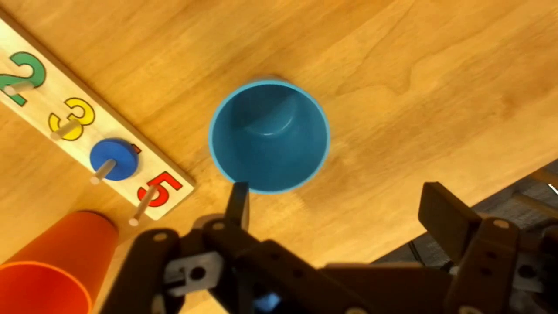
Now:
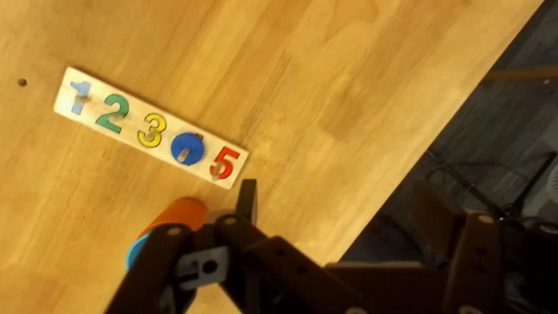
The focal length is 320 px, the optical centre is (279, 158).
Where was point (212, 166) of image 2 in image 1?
[141, 189]
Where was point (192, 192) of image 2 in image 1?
[106, 206]
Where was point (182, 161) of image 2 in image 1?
[102, 173]
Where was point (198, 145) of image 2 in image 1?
[130, 160]
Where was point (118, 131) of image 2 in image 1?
[21, 104]
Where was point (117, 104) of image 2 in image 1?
[28, 68]
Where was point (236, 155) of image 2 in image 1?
[177, 186]
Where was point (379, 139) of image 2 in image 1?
[352, 221]
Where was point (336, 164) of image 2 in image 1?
[293, 230]
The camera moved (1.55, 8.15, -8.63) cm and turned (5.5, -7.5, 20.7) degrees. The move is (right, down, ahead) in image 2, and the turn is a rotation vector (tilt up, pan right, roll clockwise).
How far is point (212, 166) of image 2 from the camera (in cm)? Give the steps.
In image 1: (141, 189)
Lens distortion: small
Corrected for the turn = (141, 189) rotated by (-5.5, 7.5, -20.7) degrees = (210, 256)
Disparity in y = 256 - 166 = 90 px
Pixels from centre = 256 - 158 = 98 px
Depth = (focal length * move down - pixels from centre * move ahead) / disparity = (320 * 8.15 - 98 * (-8.63)) / 90 = (2608 - (-845.74)) / 90 = 3453.74 / 90 = 38.4 cm
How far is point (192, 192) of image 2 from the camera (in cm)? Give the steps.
In image 1: (106, 206)
Lens distortion: small
Corrected for the turn = (106, 206) rotated by (-5.5, 7.5, -20.7) degrees = (184, 283)
Disparity in y = 283 - 192 = 91 px
Pixels from centre = 283 - 158 = 125 px
Depth = (focal length * move down - pixels from centre * move ahead) / disparity = (320 * 8.15 - 125 * (-8.63)) / 91 = (2608 - (-1078.75)) / 91 = 3686.75 / 91 = 40.5 cm
